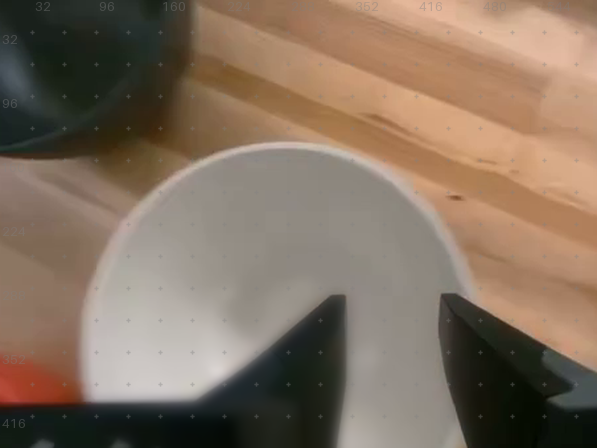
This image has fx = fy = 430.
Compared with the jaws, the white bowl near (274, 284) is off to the left.
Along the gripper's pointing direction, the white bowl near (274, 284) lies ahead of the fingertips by 11.1 cm.
